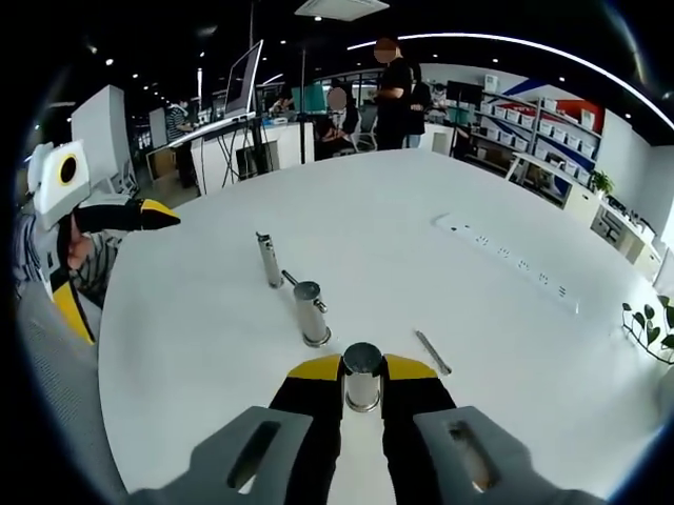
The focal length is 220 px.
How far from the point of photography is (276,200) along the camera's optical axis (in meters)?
0.42

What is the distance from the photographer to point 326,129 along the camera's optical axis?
220.9cm

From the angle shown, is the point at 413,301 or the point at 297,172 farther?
the point at 297,172

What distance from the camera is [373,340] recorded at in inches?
7.65

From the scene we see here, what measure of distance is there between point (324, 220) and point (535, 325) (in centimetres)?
34.8

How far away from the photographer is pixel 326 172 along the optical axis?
0.56 metres

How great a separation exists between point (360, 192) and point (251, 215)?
0.745 ft

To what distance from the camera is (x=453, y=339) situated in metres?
0.19

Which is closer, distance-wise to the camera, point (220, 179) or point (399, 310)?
point (399, 310)

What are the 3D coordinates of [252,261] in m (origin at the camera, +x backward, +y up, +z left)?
(-0.276, -0.005, 0.131)

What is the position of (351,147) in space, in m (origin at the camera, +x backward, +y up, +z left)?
(-2.374, 1.285, -0.001)

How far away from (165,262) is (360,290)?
0.31 meters

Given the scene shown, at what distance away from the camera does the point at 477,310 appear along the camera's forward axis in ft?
0.72

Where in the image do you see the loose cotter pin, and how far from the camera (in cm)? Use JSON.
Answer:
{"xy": [432, 351], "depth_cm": 18.2}

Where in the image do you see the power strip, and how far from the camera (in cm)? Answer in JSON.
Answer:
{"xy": [506, 263], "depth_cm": 28.5}

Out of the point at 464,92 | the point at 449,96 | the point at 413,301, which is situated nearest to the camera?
the point at 413,301

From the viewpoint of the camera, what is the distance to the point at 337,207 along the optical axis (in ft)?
1.29

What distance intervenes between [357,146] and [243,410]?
268.9 cm

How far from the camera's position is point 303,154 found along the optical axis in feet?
5.78
